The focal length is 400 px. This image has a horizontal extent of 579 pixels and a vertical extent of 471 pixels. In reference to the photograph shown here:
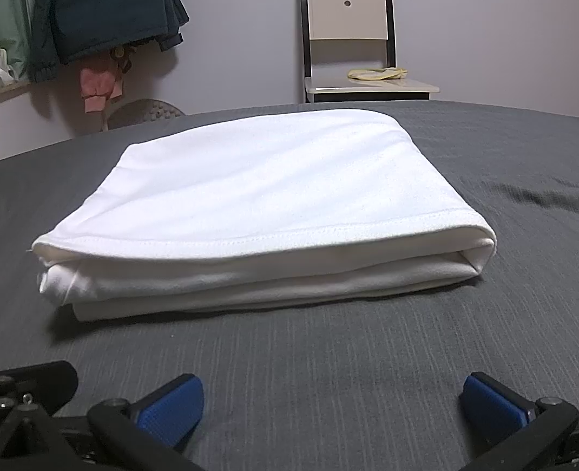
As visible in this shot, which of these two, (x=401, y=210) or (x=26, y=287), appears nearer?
(x=401, y=210)

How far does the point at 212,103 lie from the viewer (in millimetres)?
1606

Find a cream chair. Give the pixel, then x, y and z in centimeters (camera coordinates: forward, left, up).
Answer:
(348, 33), at (140.1, -20.3, 77.5)

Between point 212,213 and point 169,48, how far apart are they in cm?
146.8

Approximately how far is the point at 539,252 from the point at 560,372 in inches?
3.58

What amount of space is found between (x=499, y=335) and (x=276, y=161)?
0.153 m

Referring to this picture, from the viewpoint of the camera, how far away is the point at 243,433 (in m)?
0.120

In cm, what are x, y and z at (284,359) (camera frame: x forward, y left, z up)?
(14.7, 0.2, -4.6)

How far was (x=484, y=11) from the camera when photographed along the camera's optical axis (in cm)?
140.2

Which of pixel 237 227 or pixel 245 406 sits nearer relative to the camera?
pixel 245 406

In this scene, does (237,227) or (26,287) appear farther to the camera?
(26,287)

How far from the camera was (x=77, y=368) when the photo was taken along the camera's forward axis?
15.3 cm

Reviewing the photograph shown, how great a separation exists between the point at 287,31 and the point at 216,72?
0.321 m

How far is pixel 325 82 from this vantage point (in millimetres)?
1272

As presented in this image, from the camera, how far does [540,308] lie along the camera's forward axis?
0.508ft

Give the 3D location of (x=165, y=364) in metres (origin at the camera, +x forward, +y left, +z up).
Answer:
(0.151, 0.050, -0.050)

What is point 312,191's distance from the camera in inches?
7.90

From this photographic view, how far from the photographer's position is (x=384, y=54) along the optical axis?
145.7cm
